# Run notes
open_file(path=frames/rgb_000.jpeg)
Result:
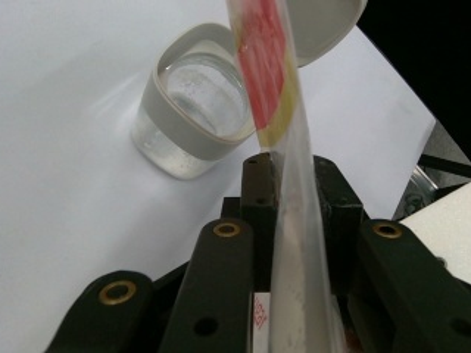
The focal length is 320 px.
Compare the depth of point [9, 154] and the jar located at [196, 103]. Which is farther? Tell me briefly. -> The more distant is the jar located at [196, 103].
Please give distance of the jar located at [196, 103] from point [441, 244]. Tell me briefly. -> Around 247 mm, point to point.
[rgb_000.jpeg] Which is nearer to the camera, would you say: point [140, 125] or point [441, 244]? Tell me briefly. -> Pretty sure it's point [441, 244].
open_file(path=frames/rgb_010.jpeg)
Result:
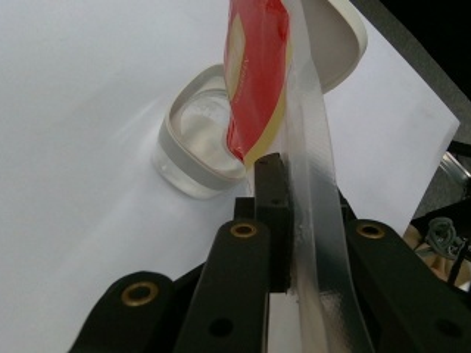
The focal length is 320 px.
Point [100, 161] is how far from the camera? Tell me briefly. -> Looks like 283 mm.
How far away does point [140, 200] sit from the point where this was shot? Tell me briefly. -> 287 mm.
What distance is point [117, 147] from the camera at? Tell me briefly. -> Estimated at 289 mm.
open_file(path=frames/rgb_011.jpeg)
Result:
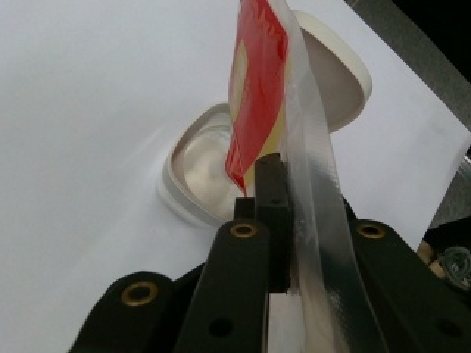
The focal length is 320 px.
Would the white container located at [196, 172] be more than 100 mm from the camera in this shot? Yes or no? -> yes
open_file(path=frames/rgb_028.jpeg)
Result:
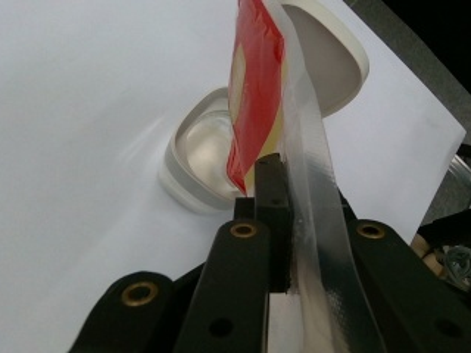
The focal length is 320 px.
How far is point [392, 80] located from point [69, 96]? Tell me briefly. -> It's about 382 mm.
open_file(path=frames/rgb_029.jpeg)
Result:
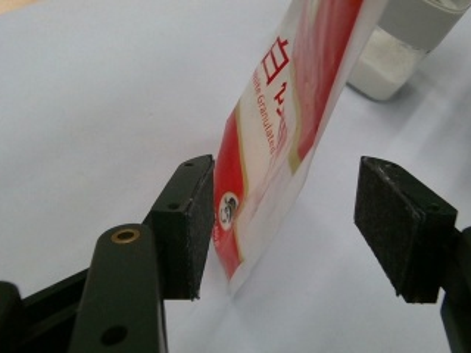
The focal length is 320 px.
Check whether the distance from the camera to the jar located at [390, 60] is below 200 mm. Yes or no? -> no
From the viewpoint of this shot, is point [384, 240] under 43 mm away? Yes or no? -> no
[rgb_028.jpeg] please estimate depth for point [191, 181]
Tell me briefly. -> Roughly 212 mm.
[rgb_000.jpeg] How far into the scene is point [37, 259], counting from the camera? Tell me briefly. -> 229 mm or so.
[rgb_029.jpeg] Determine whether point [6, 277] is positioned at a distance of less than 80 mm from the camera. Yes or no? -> no
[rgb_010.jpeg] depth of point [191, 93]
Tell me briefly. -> 224 mm.
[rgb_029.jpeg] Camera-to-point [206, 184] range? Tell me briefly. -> About 97 mm.
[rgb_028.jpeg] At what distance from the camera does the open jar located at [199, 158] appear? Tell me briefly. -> 315 mm.
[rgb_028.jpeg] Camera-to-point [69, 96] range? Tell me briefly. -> Looks like 293 mm.
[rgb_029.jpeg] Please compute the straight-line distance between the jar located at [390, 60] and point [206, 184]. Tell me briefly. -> It's about 256 mm.
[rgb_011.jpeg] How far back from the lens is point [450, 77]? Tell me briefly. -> 1315 mm.
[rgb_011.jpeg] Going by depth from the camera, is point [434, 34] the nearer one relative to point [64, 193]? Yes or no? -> no
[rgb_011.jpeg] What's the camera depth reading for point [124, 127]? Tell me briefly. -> 299 mm or so.
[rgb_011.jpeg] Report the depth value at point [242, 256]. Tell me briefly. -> Depth: 68 mm.
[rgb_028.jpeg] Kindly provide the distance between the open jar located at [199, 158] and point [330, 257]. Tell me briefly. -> They're about 255 mm apart.
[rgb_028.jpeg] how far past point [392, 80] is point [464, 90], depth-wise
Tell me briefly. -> Depth difference is 944 mm.
